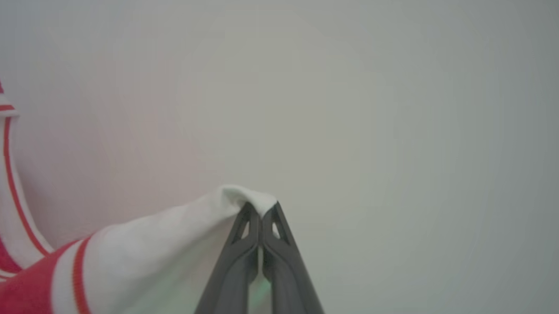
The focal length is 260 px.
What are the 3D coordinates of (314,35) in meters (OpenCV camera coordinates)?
(0.031, -0.106, 0.231)

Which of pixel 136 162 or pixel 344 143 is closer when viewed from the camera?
pixel 136 162

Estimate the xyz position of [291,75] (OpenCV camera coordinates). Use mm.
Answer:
(11, -72, 234)

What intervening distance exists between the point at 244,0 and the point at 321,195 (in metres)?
0.18

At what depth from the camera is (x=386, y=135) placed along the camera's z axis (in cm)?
23.6

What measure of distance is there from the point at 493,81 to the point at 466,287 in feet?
0.58

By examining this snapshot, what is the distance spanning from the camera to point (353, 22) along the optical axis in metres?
0.22

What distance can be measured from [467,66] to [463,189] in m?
0.10

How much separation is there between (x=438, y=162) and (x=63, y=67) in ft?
1.08

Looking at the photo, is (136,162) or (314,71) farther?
(314,71)

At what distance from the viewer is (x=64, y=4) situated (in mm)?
201

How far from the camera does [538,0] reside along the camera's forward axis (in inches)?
8.65

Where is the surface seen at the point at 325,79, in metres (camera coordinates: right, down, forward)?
(0.041, -0.069, 0.235)

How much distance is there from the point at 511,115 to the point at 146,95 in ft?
1.01

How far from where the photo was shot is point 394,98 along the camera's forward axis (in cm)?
23.4

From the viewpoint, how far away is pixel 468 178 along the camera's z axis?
0.773 feet

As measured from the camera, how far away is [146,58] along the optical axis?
0.702 ft

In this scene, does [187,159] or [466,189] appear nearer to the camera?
[187,159]

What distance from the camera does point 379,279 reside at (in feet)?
0.69

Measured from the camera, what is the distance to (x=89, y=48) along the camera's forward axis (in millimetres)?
202

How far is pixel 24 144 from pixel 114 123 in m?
0.09
